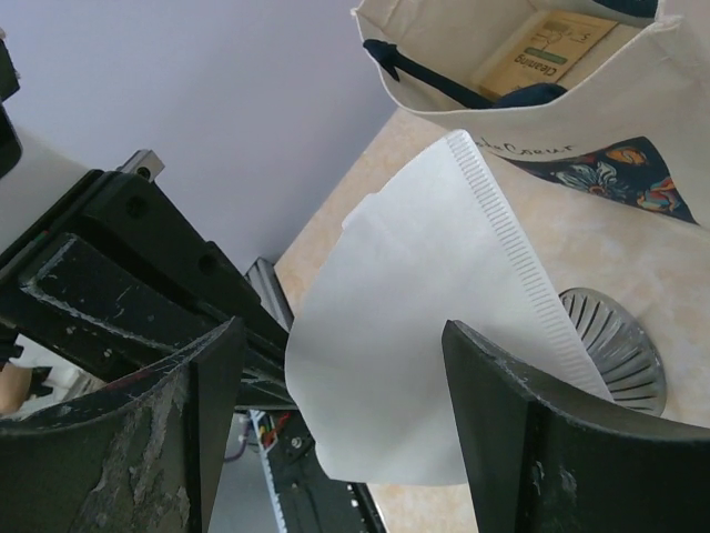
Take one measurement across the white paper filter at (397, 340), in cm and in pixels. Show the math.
True size ≈ 10.1 cm
Opposite edges: (294, 397), (539, 263)
Apparent size = sqrt((539 - 294)^2 + (397 - 263)^2) = 279 px
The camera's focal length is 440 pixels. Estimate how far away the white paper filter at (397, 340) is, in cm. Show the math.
Depth = focal length * true size / apparent size = 440 * 10.1 / 279 = 15.9 cm
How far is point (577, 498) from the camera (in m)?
0.064
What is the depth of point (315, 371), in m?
0.165
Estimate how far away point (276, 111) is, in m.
0.712
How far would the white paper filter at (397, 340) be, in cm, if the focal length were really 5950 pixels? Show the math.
Depth = focal length * true size / apparent size = 5950 * 10.1 / 279 = 215.4 cm
